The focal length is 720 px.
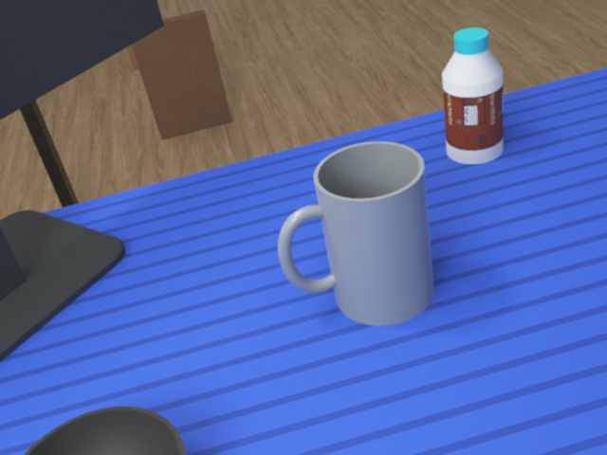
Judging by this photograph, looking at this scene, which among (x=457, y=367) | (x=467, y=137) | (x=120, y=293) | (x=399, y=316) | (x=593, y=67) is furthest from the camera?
(x=593, y=67)

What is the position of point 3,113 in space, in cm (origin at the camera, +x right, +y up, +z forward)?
(-25.7, 9.8, 61.8)

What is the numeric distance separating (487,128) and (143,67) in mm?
2117

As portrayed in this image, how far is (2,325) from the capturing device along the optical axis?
597mm

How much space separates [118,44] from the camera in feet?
2.307

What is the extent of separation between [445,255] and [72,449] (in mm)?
317

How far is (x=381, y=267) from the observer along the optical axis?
50.6 cm

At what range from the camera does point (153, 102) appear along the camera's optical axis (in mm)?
2675

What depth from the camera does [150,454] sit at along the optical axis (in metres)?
0.459

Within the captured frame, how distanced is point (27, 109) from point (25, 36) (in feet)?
4.970

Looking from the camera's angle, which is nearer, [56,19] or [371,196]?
[371,196]

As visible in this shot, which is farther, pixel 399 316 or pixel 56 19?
pixel 56 19

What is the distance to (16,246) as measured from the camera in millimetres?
691

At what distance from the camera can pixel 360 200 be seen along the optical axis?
0.475 meters

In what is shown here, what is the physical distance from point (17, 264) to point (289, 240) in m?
0.270

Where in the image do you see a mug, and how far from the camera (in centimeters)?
(370, 233), 48.9 centimeters

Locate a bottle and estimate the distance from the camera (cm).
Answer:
[473,100], 65.6 cm

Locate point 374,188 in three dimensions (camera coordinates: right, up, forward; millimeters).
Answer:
(54, 30, 555)

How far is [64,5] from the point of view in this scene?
0.644 m
